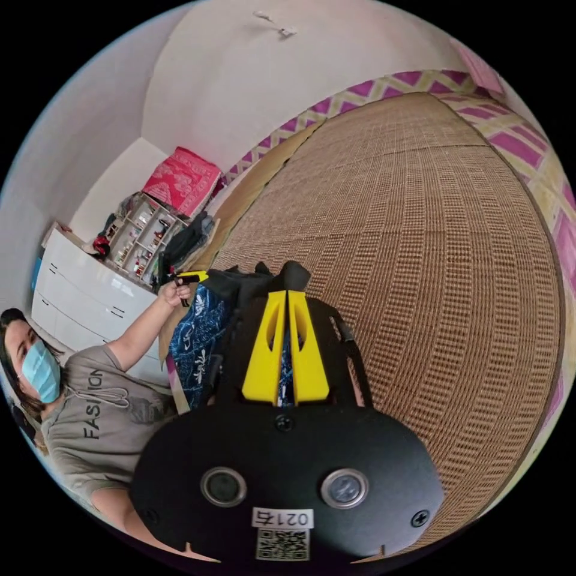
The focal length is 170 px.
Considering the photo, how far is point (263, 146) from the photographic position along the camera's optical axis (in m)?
1.406

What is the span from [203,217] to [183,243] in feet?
0.639

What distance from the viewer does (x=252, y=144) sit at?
143.1 cm

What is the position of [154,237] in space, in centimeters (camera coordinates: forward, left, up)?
(200.3, 205.8, 89.4)

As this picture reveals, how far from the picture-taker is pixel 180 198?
1867 millimetres

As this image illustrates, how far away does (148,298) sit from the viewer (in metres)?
1.824

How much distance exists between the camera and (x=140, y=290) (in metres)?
1.728

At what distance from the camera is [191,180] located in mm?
1857

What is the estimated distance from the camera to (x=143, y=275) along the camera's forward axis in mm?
2011

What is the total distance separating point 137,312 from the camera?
1.714m

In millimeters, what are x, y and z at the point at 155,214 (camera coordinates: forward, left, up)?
(1904, 2021, 1228)

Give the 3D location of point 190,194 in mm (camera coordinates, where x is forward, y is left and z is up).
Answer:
(1910, 1409, 1435)

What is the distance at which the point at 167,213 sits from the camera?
6.509 ft

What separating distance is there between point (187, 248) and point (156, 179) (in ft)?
6.852
